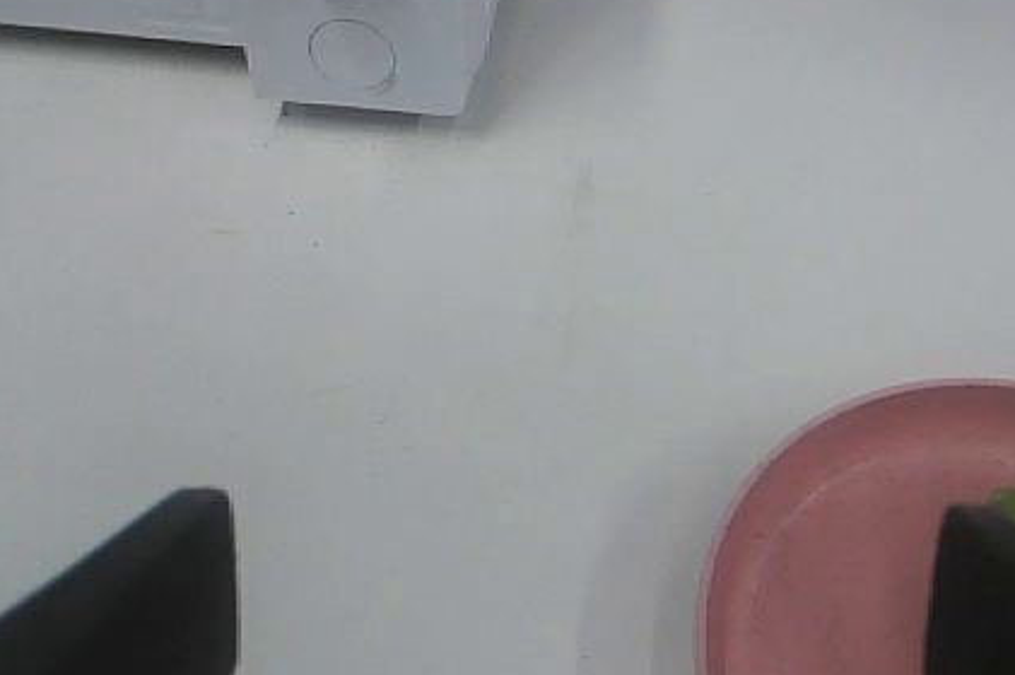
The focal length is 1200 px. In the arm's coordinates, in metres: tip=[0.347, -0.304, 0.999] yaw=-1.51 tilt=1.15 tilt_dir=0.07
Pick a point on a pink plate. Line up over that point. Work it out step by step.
Pink plate: at (837, 613)
Where the gripper would land: below the image
Gap right in the image ≈ 0.077 m
Gap up in the image ≈ 0.125 m
Image right, in the arm's axes = (cos(yaw), sin(yaw)) = (cos(-1.51), sin(-1.51)) = (0.061, -0.998)
Image up, in the arm's axes = (-sin(yaw), cos(yaw)) = (0.998, 0.061)
Move = gap right × image right + gap up × image up = 0.077 × (0.061, -0.998) + 0.125 × (0.998, 0.061) = (0.129, -0.069) m
New position = tip + move = (0.347, -0.304) + (0.129, -0.069) = (0.476, -0.373) m
Length of the move = √(0.129² + (-0.069)²) = 0.146 m
Lined up before moving (within 0.02 m)? 0.146 ≥ 0.02, so no
